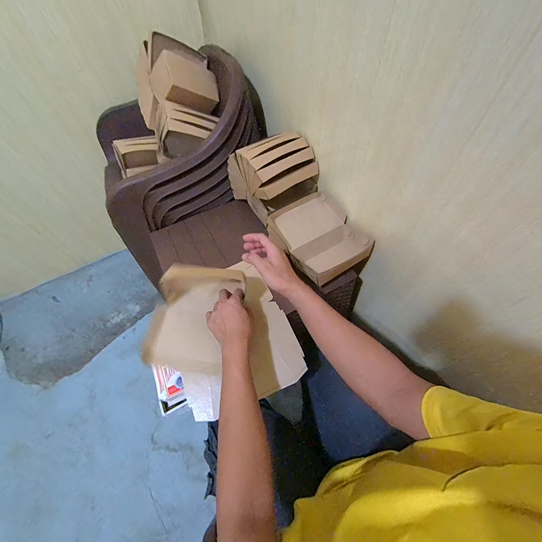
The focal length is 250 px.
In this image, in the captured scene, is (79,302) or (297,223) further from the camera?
(79,302)

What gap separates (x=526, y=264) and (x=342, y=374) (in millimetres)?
311

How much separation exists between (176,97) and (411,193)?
2.438 ft

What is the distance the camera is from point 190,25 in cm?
93.3

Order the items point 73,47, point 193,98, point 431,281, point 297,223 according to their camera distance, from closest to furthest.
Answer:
point 431,281, point 297,223, point 193,98, point 73,47

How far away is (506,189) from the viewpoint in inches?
13.39

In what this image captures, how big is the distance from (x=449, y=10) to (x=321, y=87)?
28.0 cm

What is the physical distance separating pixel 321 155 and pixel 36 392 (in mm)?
1499

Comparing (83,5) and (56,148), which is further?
(56,148)

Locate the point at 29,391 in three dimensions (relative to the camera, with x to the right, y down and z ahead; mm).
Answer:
(-1065, 530, 1091)

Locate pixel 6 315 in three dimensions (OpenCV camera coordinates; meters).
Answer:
(-1.394, 0.233, 1.305)

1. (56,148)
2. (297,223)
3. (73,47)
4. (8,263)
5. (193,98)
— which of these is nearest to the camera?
(297,223)

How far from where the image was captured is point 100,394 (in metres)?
1.036

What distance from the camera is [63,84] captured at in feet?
3.035

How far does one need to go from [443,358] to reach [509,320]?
204mm

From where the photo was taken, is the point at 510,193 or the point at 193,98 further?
the point at 193,98

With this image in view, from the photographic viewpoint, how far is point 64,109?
0.967 meters

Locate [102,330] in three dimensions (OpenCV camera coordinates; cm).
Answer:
(-84.9, 30.0, 124.8)

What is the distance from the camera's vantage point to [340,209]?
67.7 centimetres

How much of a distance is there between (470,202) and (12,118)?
4.869ft

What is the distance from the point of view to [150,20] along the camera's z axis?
2.960ft

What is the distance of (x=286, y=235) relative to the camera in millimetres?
645

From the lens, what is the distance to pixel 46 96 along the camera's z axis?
0.924 metres
